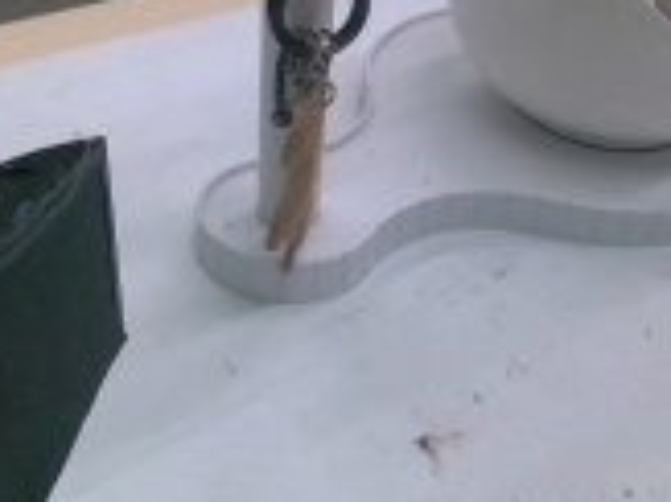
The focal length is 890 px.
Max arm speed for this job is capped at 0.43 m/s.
Q: Is the distance from the camera to point (109, 277) greater than the distance to point (434, 425)?
A: no
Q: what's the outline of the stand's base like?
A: curvy, with rounded ends
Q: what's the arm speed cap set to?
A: 0.43 m/s
Q: Camera distance of point (121, 429) (m)? No need to be exact.
A: 0.23m, roughly.
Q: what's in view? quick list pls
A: white stand with post, hanging keyring, white rounded object, dark green object, white surface
Q: In this image, which is closer: point (351, 454) or point (18, 483)?
A: Point (18, 483) is closest.
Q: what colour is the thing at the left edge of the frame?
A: dark green
Q: What's the z-distance of the white stand seen at (636, 203) from the camera (m)? No need to be exact.
A: That's 0.30m.
